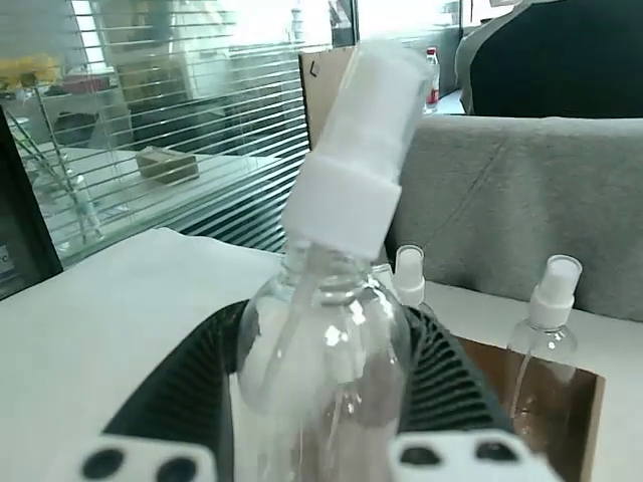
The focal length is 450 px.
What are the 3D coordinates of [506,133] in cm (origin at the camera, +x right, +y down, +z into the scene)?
(17.4, -10.7, 44.8)

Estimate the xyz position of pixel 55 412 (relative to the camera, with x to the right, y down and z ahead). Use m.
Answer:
(-0.252, 0.157, 0.416)

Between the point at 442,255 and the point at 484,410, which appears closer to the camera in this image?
the point at 484,410

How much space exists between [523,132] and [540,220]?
0.09 metres

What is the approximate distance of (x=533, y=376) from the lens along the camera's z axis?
0.32m

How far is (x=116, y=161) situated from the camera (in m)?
0.88

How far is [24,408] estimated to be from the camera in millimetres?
422

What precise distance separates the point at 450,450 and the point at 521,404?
0.30m

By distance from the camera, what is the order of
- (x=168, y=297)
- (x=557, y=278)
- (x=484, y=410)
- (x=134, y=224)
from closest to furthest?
1. (x=484, y=410)
2. (x=557, y=278)
3. (x=168, y=297)
4. (x=134, y=224)

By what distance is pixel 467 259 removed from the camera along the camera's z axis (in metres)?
0.54

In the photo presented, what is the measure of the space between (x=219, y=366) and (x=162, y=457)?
0.098 feet

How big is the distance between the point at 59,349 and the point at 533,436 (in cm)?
48.0

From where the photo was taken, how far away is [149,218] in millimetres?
949

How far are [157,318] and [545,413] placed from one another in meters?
0.42

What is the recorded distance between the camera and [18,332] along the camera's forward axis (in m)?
0.54

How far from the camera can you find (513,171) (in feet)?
1.49

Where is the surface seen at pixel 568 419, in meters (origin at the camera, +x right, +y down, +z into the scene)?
(0.175, 0.131, 0.334)

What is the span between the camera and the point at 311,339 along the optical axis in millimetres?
103

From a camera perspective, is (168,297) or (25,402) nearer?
(25,402)

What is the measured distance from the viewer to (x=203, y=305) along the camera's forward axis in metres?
0.57

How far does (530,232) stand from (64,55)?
79.4 cm

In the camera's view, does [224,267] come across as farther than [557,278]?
Yes

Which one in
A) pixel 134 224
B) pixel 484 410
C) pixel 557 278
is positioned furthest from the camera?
pixel 134 224
